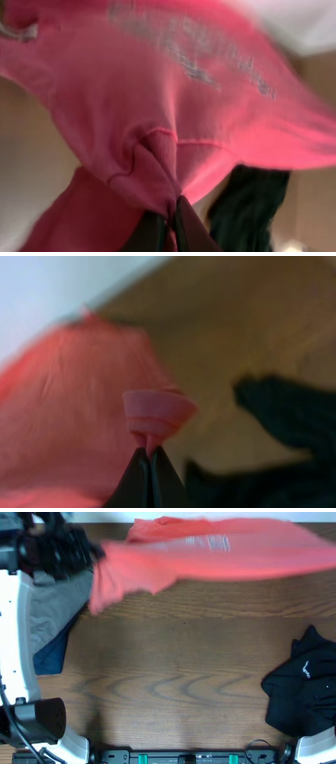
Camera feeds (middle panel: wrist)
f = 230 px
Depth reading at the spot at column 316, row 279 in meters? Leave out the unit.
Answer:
0.426
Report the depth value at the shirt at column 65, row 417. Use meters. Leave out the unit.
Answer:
0.427
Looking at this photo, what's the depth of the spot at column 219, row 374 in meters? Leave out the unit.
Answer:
0.415
